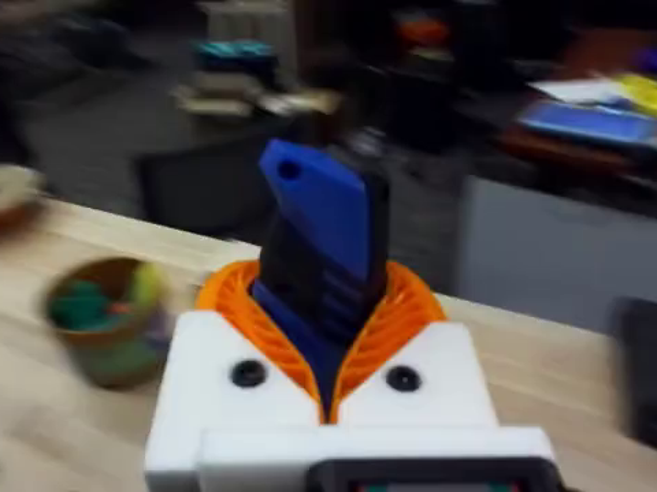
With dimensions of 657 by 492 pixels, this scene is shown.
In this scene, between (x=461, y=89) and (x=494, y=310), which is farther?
(x=461, y=89)

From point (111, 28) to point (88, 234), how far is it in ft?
14.385

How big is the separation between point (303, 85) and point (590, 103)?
7.226 ft

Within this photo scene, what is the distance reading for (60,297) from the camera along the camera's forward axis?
1.936 ft

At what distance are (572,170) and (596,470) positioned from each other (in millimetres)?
1079

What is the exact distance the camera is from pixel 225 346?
13.1cm

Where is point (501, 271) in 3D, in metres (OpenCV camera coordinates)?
(0.561, 0.082, 1.643)

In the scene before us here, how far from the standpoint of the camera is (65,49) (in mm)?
4321

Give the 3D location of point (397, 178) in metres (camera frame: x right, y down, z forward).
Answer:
(0.404, -0.400, 2.947)

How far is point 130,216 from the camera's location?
2603mm

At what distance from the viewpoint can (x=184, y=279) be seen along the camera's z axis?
2.476 ft

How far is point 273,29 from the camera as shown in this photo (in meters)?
3.292

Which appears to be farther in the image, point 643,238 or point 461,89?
point 461,89

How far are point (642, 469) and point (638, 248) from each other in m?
1.034

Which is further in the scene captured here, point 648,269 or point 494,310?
point 648,269

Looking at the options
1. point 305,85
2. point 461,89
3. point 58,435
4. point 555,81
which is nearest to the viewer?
point 58,435

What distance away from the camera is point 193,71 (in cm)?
470.4

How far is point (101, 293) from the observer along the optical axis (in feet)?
2.085

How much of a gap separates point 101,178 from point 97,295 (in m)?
2.645

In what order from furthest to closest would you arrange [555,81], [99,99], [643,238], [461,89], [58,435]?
1. [99,99]
2. [461,89]
3. [555,81]
4. [643,238]
5. [58,435]

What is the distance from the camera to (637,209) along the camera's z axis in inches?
56.77

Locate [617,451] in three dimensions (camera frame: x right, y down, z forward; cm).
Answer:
(28.9, 20.6, 51.1)

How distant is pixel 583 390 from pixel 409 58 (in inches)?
113.67
